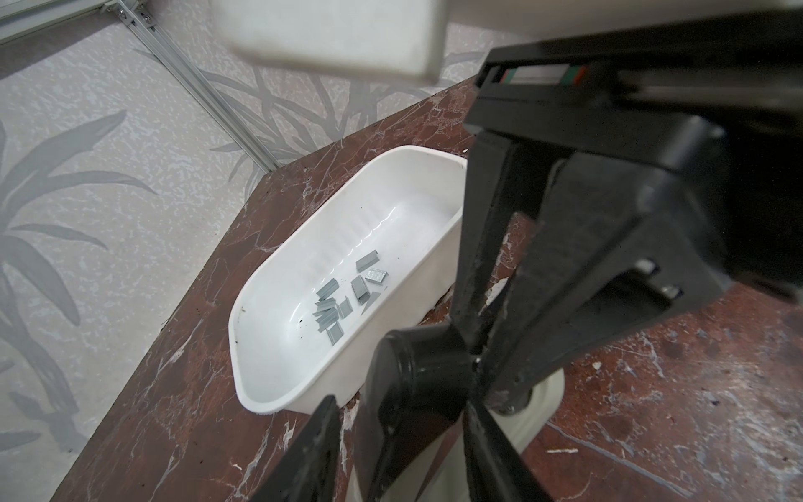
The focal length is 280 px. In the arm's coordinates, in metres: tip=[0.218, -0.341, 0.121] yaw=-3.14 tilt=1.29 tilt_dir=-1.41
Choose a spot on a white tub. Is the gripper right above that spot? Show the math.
White tub: pixel (394, 211)
Spot straight below the gripper: (397, 412)
Error right in the image ≈ -0.056 m
Error up in the image ≈ 0.242 m
Image right, in the arm's axes = (cos(yaw), sin(yaw)) = (cos(-3.14), sin(-3.14)) = (-1.000, -0.002)
Image up, in the arm's axes = (-sin(yaw), cos(yaw)) = (0.002, -1.000)
Move = error right * image right + error up * image up = -0.056 * (-1.000, -0.002) + 0.242 * (0.002, -1.000) = (0.056, -0.242) m
Target = tip + move = (0.218, -0.341) + (0.056, -0.242) = (0.274, -0.583) m
Distance to move = sqrt(0.056^2 + (-0.242)^2) = 0.248 m
Lined up (within 0.02 m)? 0.248 >= 0.02, so no
